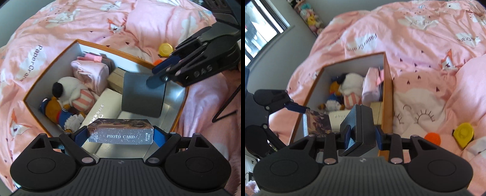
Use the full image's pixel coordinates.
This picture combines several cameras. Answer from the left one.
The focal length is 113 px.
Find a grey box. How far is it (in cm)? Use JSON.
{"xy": [141, 96], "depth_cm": 18.4}
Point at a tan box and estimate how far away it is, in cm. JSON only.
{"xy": [116, 81], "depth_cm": 25.9}
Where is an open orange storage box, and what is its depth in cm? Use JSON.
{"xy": [50, 66], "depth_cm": 22.8}
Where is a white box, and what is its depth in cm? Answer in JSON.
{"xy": [104, 108], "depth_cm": 26.3}
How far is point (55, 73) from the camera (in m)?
0.251
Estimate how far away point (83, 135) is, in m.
0.117
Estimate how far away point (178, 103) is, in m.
0.207
